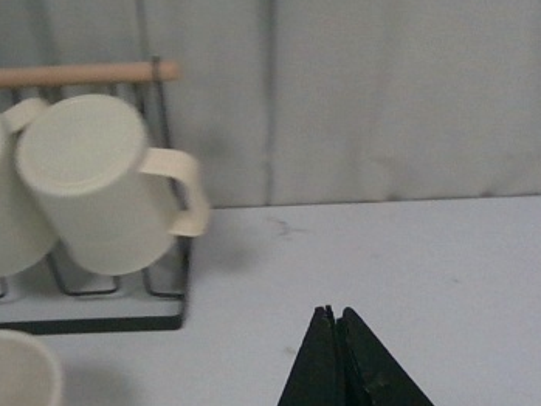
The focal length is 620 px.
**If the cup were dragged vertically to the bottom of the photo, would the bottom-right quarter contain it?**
no

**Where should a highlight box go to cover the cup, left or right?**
left

